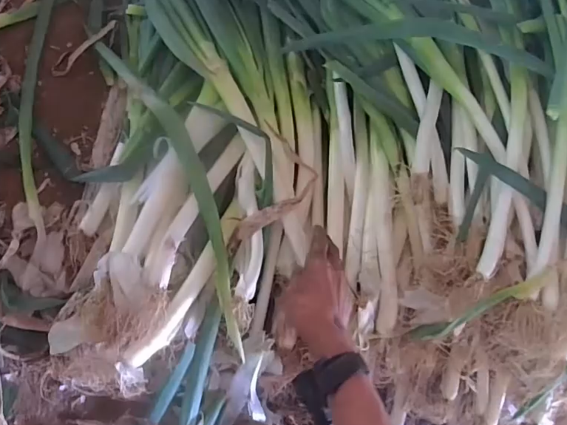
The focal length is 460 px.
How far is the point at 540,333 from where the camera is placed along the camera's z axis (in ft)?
1.698

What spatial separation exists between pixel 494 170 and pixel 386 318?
25.3 centimetres

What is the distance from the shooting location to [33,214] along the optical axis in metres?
0.587

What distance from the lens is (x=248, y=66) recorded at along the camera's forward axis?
67.2 cm

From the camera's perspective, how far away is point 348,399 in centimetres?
39.9

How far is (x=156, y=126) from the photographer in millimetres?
632

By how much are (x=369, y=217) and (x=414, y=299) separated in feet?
0.433

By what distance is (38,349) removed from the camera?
54.9cm

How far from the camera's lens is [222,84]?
0.640 m

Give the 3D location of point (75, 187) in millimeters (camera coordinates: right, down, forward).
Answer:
(-311, -46, 643)

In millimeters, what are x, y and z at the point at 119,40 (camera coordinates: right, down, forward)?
(-274, -325, 752)

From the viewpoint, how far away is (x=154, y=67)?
672 millimetres

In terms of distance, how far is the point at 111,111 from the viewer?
0.704 metres

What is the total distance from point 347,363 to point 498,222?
0.957 ft

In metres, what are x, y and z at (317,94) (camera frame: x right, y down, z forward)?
(0.062, -0.190, 0.721)
